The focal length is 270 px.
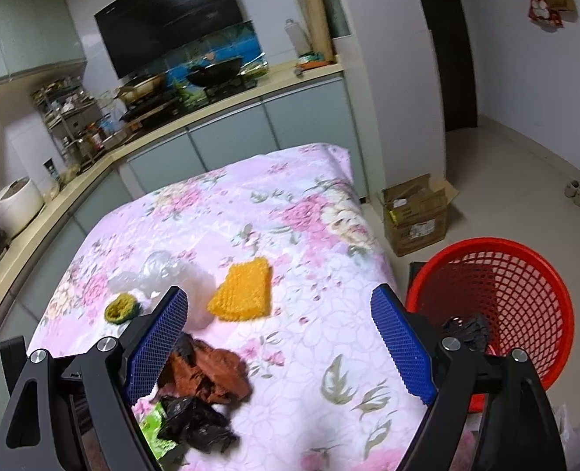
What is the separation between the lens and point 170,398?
201 millimetres

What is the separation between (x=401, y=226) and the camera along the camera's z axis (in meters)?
1.018

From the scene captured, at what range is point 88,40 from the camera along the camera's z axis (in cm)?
102.7

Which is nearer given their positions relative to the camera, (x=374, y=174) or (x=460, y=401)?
(x=460, y=401)

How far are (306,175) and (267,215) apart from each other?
0.125 m

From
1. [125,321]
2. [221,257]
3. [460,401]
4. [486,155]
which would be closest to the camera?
[460,401]

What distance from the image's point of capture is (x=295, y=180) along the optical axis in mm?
477

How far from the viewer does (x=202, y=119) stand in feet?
3.533

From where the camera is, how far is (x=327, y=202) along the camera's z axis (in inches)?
15.43

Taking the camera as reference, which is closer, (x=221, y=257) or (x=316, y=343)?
(x=316, y=343)

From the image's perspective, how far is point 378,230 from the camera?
4.153ft

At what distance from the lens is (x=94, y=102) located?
1247 mm

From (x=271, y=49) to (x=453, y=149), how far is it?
4.633 ft

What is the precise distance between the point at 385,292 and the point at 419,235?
3.536ft

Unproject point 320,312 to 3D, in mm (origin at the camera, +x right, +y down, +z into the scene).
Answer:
(30, 75, 254)

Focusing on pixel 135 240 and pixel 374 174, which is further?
pixel 374 174

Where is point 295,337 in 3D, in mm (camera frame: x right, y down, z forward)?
(6, 95, 238)

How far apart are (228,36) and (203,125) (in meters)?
0.723

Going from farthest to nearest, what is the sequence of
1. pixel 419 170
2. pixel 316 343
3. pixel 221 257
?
1. pixel 419 170
2. pixel 221 257
3. pixel 316 343

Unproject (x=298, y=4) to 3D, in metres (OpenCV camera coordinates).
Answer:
(0.066, -1.376, 1.174)

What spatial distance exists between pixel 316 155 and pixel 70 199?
3.010 ft

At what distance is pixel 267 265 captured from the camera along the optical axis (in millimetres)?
310

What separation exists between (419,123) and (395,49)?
0.313 meters
